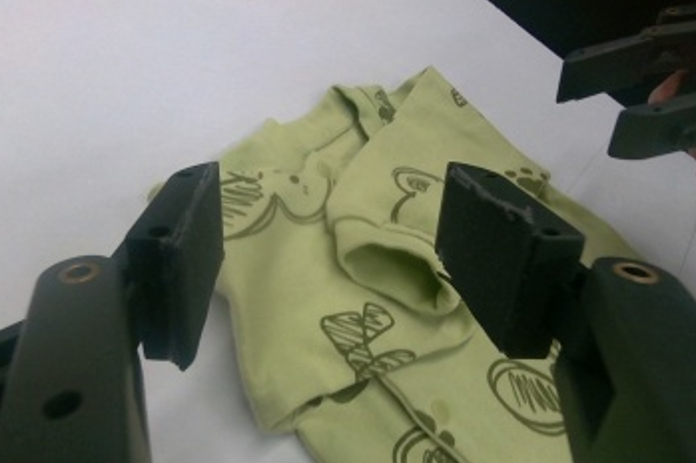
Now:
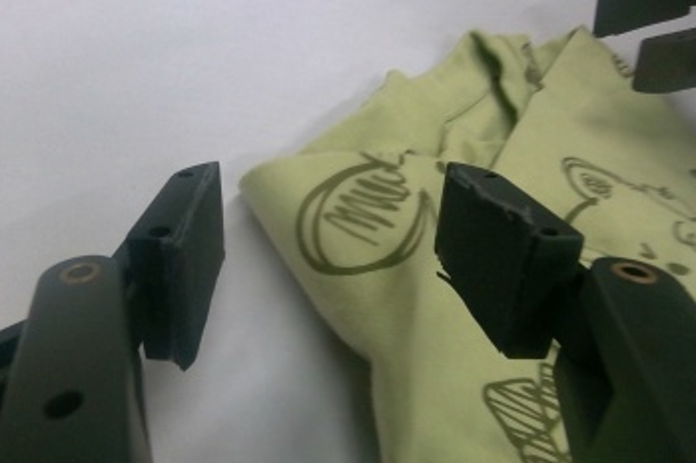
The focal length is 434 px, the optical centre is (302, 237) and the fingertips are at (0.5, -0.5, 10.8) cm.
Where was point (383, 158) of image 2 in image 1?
[246, 175]
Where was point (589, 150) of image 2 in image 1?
[419, 161]
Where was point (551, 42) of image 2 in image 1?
[404, 85]
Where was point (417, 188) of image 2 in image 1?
[270, 192]
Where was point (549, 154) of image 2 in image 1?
[385, 166]
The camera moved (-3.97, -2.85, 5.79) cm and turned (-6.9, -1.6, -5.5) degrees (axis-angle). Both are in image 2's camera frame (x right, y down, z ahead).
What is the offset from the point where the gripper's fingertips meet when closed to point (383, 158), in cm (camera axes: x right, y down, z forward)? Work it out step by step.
In image 1: (246, 175)
Lens distortion: small
With the camera's turn undone = (246, 175) rotated by (6.9, 1.6, 5.5) degrees = (266, 116)
Disparity in x = 266 - 383 = -117 px
Pixels from centre = 266 - 302 = -36 px
Depth = (focal length · move right - pixels from centre · move ahead) / disparity = (434 · (-3.97) - (-36) · 5.79) / (-117) = (-1722.98 - (-208.44)) / (-117) = -1514.54 / (-117) = 12.9 cm
Right of the camera = (x - centre x) · depth / focal length = (383 - 302) · 12.9 / 434 = 2.4 cm
Down from the camera = (y - centre y) · depth / focal length = (158 - 237) · 12.9 / 434 = -2.3 cm
From the fingertips = (right, down, depth) - fingertips = (2.4, -2.3, 12.9) - (0.5, -0.5, 10.8) = (1.9, -1.8, 2.1) cm
Between the fingers? no
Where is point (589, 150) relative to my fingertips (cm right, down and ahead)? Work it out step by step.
In image 1: (419, 161)
Lens distortion: small
With the camera's turn undone = (419, 161) rotated by (6.9, 1.6, 5.5) degrees = (445, 118)
Disparity in x = 445 - 589 = -144 px
Pixels from centre = 445 - 302 = 143 px
Depth = (focal length · move right - pixels from centre · move ahead) / disparity = (434 · (-3.97) - 143 · 5.79) / (-144) = (-1722.98 - 827.97) / (-144) = -2550.95 / (-144) = 17.7 cm
Right of the camera = (x - centre x) · depth / focal length = (589 - 302) · 17.7 / 434 = 11.7 cm
Down from the camera = (y - centre y) · depth / focal length = (150 - 237) · 17.7 / 434 = -3.5 cm
From the fingertips = (right, down, depth) - fingertips = (11.7, -3.5, 17.7) - (0.5, -0.5, 10.8) = (11.2, -3.0, 6.9) cm
Between the fingers? no
